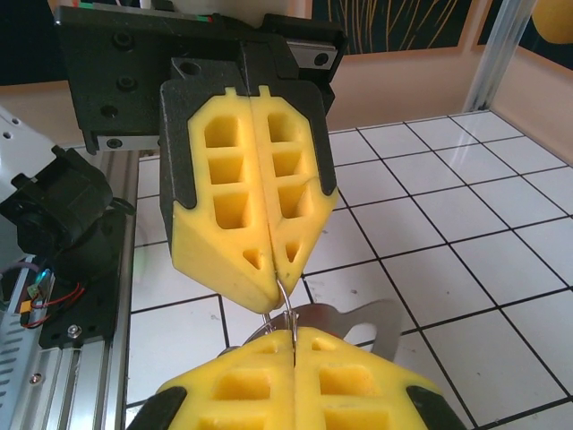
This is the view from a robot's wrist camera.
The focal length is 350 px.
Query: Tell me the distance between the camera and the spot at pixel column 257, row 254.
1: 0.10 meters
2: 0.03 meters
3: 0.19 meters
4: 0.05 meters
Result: 1
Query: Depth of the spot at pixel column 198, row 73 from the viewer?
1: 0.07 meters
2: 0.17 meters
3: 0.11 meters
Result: 3
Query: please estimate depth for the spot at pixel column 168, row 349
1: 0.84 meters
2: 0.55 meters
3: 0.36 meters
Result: 3
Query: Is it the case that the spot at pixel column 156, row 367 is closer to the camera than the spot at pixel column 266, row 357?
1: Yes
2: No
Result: 2
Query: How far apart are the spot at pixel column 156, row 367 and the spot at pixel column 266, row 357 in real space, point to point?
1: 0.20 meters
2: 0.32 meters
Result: 2
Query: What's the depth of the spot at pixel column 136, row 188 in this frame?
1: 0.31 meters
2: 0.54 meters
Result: 2
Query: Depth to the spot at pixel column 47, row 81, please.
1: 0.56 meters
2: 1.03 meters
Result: 1
